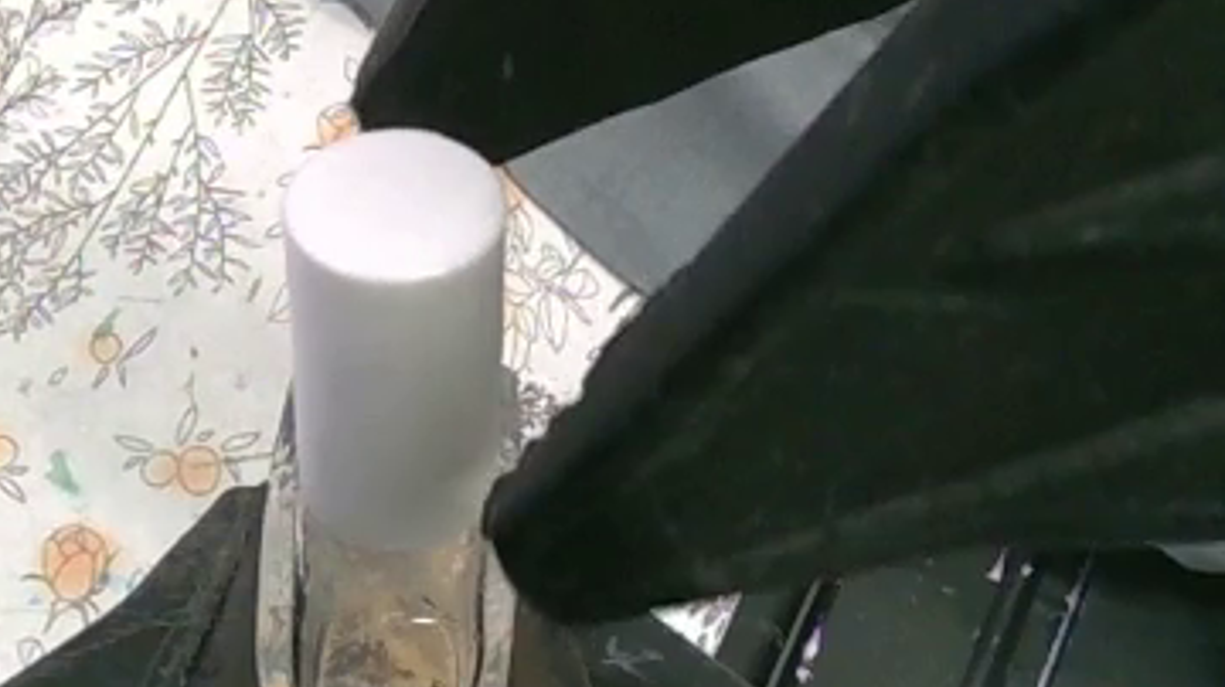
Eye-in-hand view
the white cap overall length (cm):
3
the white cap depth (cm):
10
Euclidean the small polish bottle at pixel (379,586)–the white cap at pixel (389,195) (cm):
3
